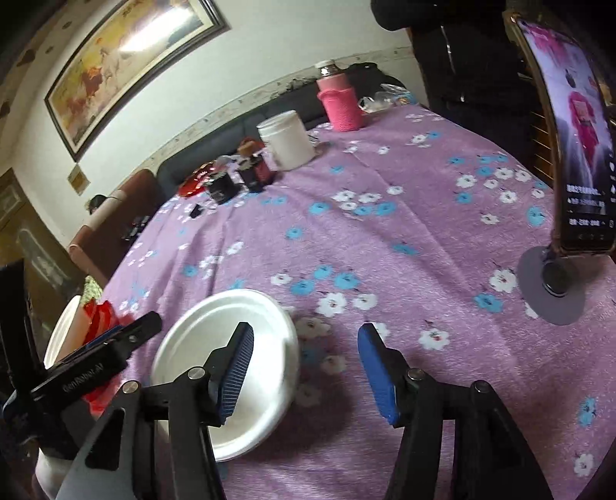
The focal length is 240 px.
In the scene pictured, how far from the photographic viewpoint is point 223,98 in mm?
1311

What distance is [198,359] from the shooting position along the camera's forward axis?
182mm

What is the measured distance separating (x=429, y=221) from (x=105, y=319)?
45.2cm

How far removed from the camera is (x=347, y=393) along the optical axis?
14.2 cm

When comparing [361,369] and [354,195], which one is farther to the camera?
[354,195]

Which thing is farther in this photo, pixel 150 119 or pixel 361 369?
pixel 150 119

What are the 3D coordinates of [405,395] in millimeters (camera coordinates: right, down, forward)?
(33, 43, 64)

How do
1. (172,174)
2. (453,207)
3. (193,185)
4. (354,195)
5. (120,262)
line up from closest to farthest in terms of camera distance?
(453,207) → (354,195) → (193,185) → (120,262) → (172,174)

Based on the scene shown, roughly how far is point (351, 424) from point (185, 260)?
33.0 centimetres

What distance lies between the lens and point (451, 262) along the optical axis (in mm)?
176

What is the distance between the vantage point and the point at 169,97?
1221 millimetres

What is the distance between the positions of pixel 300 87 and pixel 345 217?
1.491 m

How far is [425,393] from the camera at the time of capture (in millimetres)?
60

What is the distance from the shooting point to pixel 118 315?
345 mm

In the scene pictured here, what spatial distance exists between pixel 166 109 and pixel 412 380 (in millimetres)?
2042

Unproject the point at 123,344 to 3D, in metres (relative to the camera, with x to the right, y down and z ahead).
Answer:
(-0.118, 0.052, 0.115)

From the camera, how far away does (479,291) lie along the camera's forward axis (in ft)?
0.485
